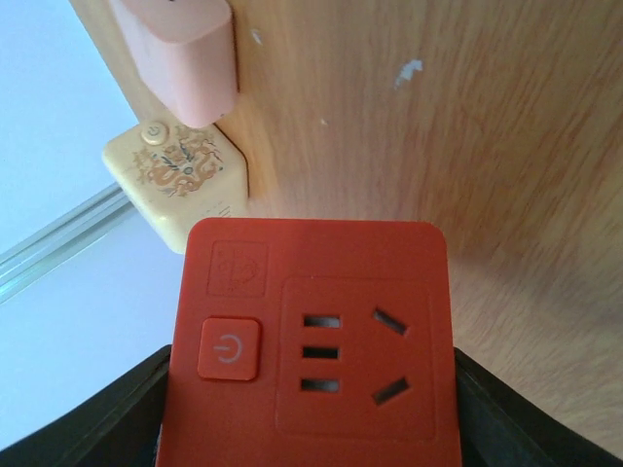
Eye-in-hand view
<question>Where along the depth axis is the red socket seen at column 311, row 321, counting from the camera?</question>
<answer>80 mm</answer>
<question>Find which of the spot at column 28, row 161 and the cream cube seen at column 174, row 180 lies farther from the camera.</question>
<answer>the spot at column 28, row 161</answer>
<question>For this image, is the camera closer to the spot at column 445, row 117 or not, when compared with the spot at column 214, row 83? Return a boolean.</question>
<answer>true</answer>
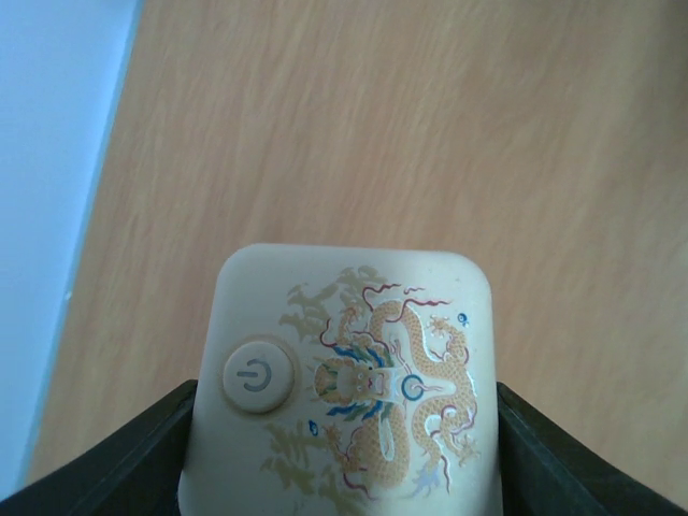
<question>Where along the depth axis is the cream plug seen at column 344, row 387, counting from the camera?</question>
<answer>79 mm</answer>
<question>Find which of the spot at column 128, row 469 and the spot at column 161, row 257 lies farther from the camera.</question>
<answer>the spot at column 161, row 257</answer>
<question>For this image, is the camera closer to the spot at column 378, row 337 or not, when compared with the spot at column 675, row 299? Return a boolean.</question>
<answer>true</answer>
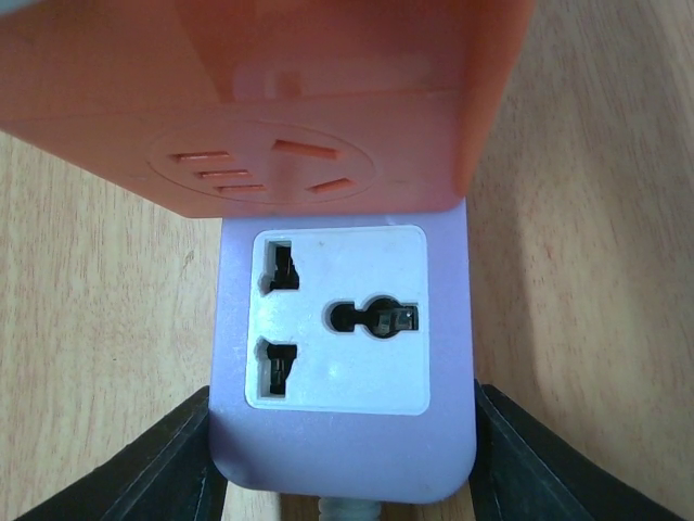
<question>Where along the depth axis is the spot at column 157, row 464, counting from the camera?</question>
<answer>61 mm</answer>
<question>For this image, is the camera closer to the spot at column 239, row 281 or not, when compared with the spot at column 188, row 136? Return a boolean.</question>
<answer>false</answer>
